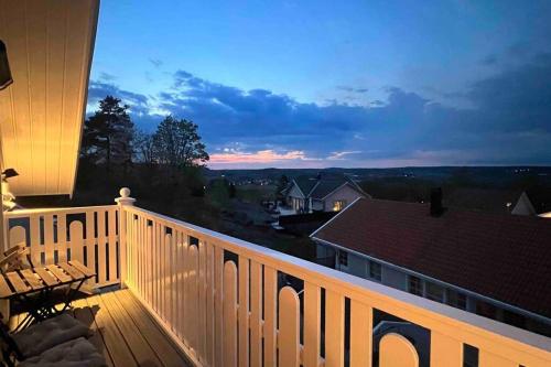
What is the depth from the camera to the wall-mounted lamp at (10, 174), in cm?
268.9
